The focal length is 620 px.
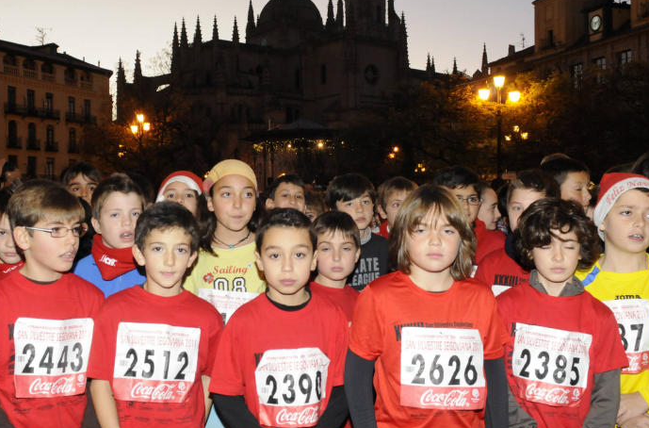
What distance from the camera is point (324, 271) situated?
15.5 feet

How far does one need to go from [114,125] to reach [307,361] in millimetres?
43412

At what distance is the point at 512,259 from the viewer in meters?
4.95

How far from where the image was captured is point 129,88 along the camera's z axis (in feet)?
220

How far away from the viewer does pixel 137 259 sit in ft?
12.6

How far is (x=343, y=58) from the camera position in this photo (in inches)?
2828

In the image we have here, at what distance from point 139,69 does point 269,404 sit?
79.4 metres

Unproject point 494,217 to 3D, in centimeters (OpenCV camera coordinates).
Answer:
(192, 3, 715)

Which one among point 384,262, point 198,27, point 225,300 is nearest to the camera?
point 225,300

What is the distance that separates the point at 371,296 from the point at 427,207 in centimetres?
60

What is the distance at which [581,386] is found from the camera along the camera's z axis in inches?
149

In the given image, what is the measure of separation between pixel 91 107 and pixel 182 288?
59757 millimetres

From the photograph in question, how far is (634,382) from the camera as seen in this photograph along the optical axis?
4068 millimetres

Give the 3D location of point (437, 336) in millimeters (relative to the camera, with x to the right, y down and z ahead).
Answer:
(623, 673, 3485)

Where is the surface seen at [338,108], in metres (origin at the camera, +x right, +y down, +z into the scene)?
(1.60, -12.08, 71.11)

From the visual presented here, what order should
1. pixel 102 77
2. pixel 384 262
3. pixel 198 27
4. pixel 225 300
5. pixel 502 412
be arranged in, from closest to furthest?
pixel 502 412 → pixel 225 300 → pixel 384 262 → pixel 102 77 → pixel 198 27

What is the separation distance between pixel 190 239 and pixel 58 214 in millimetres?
828

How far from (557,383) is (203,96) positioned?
69498 millimetres

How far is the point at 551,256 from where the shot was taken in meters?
3.86

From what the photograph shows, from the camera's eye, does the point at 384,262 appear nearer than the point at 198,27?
Yes

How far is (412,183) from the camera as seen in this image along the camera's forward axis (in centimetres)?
721

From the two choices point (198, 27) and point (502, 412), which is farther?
point (198, 27)

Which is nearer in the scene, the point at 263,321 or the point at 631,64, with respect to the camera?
the point at 263,321
